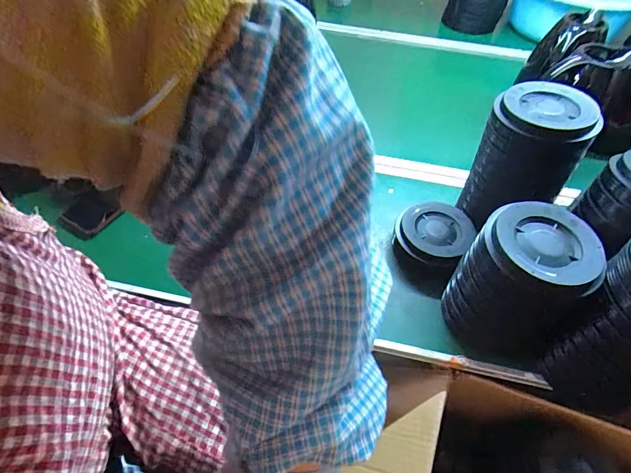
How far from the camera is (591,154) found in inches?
28.30

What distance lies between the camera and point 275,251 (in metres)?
0.148

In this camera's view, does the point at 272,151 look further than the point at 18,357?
No

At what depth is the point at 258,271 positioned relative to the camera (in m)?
0.152

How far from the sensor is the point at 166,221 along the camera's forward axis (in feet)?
0.508

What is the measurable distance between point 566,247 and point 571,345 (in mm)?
136

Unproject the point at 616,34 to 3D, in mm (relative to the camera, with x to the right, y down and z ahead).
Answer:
(879, -591, 1062)

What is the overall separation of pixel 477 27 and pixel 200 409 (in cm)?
134.5

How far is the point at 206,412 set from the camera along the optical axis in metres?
0.332

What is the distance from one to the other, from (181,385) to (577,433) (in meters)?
0.484

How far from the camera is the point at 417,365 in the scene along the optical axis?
520mm

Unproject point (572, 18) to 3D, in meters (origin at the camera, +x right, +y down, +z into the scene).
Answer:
(0.510, -0.433, 0.722)

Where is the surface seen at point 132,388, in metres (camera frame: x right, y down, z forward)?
(-0.168, 0.140, 0.336)

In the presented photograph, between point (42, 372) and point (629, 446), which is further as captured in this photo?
point (629, 446)

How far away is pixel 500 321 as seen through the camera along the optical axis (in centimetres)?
46.6

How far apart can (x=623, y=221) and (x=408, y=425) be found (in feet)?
1.201

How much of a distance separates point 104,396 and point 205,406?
8.7cm

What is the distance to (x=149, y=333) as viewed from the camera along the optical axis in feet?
1.229

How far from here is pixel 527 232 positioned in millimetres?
406

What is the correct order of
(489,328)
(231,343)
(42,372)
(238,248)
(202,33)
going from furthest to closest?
(489,328) > (42,372) > (231,343) > (238,248) > (202,33)

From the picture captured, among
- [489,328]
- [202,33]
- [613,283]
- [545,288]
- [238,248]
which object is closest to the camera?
[202,33]

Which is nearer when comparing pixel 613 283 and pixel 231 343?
pixel 231 343

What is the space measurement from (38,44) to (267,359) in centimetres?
14.8
